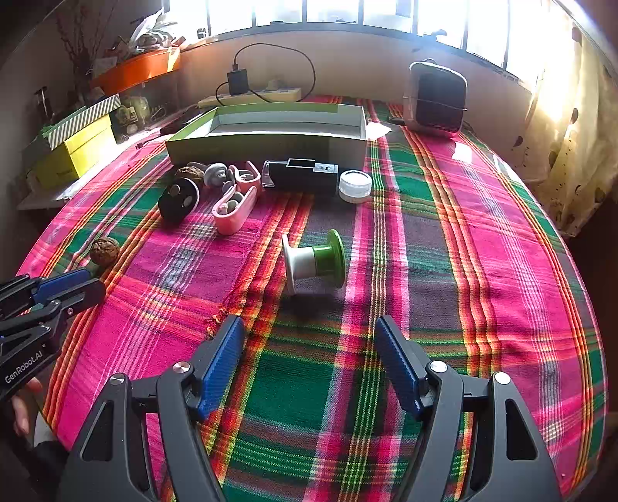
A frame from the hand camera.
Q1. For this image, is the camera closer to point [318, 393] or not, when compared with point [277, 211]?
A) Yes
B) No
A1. A

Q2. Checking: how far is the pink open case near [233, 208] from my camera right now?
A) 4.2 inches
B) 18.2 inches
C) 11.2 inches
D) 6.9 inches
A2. D

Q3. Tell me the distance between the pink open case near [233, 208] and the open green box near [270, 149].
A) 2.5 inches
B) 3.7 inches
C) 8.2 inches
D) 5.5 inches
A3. B

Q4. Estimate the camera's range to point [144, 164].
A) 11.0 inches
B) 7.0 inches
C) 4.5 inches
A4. A

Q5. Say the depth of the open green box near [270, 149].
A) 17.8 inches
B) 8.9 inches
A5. B

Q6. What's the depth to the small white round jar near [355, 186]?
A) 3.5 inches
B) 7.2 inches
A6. B

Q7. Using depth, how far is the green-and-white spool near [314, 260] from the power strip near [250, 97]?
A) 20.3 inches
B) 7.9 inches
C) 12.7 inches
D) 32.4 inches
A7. A

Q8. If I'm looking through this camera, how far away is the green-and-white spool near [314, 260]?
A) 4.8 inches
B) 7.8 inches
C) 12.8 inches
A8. A

